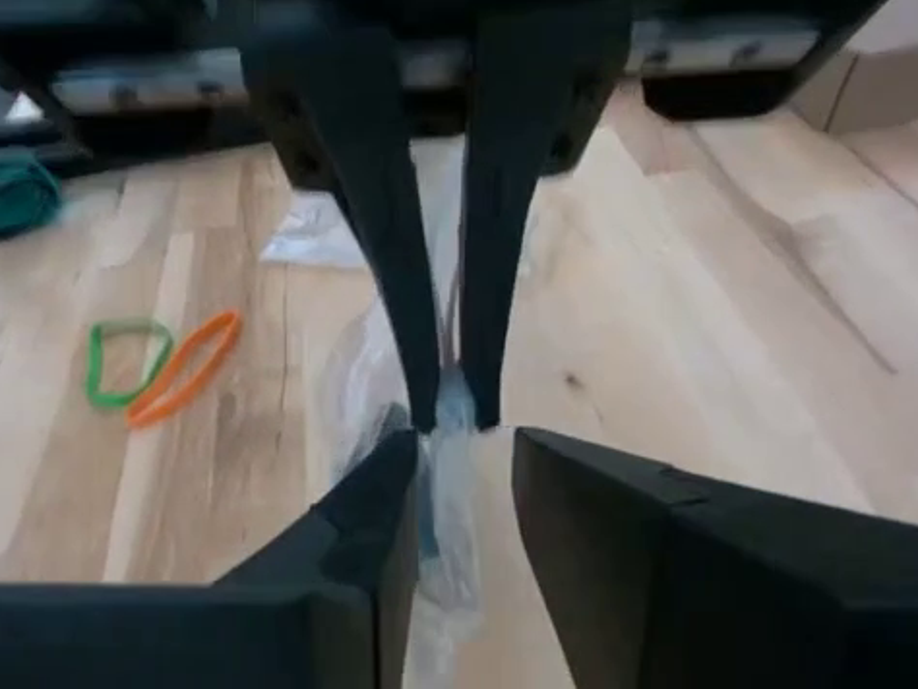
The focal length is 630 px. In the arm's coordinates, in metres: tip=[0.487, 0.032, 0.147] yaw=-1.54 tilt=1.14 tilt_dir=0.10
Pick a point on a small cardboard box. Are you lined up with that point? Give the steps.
Small cardboard box: at (913, 66)
Where the gripper would land if lowered vertically: below the image
Offset right in the image: about 0.284 m
Offset up in the image: about 0.321 m
Image right, in the arm's axes = (cos(yaw), sin(yaw)) = (cos(-1.54), sin(-1.54)) = (0.031, -1.000)
Image up, in the arm's axes = (-sin(yaw), cos(yaw)) = (1.000, 0.031)
Move = offset right * image right + offset up * image up = 0.284 * (0.031, -1.000) + 0.321 * (1.000, 0.031) = (0.330, -0.274) m
Target = tip + move = (0.487, 0.032) + (0.330, -0.274) = (0.817, -0.242) m
Distance to move = sqrt(0.330^2 + (-0.274)^2) = 0.429 m
Lined up (within 0.02 m)? 0.429 >= 0.02, so no
